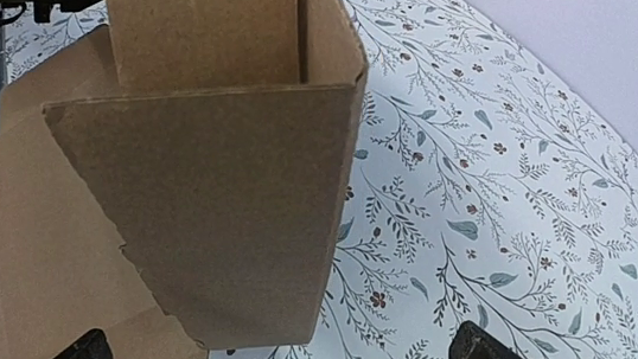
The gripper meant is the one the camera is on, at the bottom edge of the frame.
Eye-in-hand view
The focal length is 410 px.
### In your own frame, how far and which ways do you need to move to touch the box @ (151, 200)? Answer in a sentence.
You'd move 34 mm left, 31 mm up and 24 mm forward.

